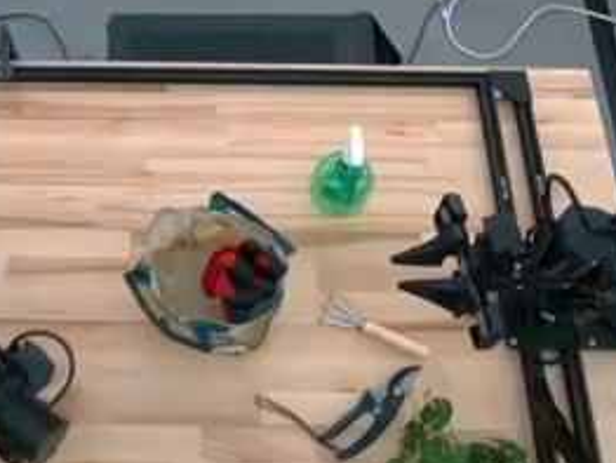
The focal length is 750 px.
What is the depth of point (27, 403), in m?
0.776
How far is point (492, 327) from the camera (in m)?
0.785
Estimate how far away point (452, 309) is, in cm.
85.5
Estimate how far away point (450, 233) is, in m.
0.856
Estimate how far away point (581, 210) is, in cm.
78.7
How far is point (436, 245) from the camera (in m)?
0.861
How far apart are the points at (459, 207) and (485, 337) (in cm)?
15.6
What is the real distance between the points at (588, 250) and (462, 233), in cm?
13.7
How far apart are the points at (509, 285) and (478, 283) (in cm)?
4.1
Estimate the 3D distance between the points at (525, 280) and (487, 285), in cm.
4.3
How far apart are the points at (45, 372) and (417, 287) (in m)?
0.440
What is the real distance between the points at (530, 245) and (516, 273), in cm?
7.5
